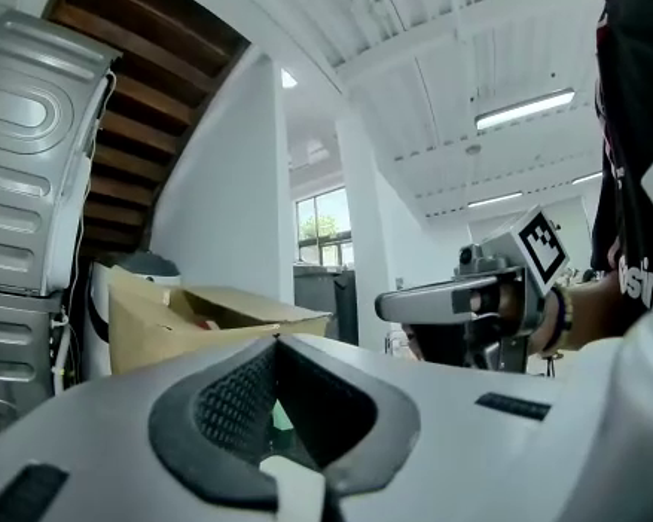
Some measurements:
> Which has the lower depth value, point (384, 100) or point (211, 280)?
Point (211, 280) is nearer the lens.
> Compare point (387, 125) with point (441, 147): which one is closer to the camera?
I'd say point (387, 125).
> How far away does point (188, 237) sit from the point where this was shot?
I'd say 1.4m.
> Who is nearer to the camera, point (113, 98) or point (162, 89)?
Point (113, 98) is nearer the lens.
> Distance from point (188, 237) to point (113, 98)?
It's about 1.1m.
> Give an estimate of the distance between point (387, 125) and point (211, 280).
About 2.6m, straight-line.
